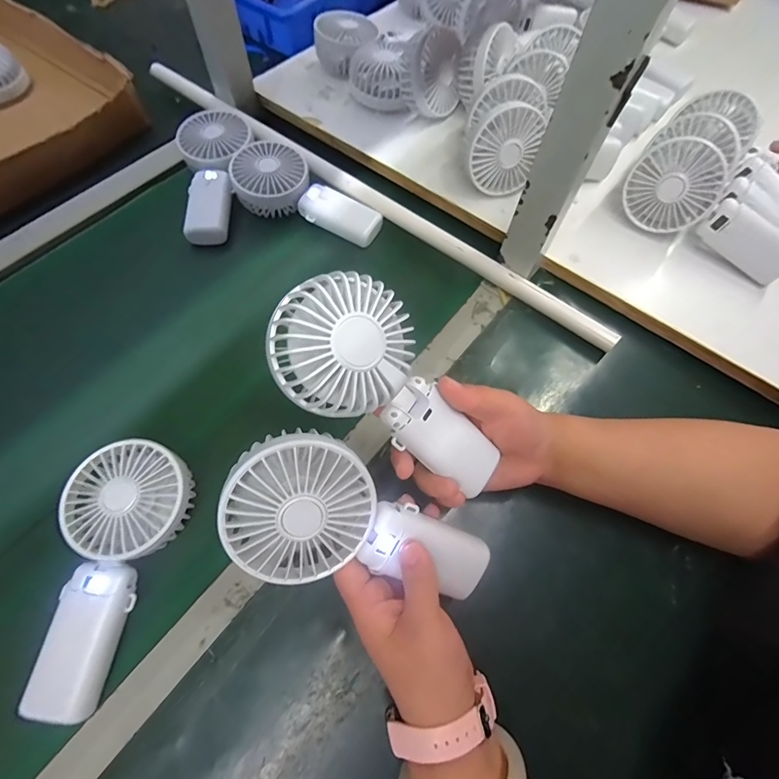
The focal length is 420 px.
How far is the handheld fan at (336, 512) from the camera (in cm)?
27.2
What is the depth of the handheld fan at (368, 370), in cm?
27.1
